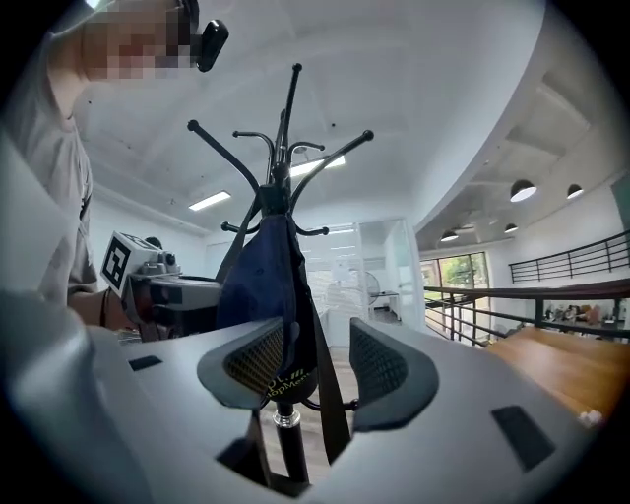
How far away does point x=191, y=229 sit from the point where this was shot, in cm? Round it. 382 cm
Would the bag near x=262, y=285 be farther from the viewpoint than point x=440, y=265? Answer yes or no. No
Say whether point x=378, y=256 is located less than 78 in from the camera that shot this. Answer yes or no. No
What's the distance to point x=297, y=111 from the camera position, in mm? 1821 mm
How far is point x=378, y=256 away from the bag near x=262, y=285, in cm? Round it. 350 cm
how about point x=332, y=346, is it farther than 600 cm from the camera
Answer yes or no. No
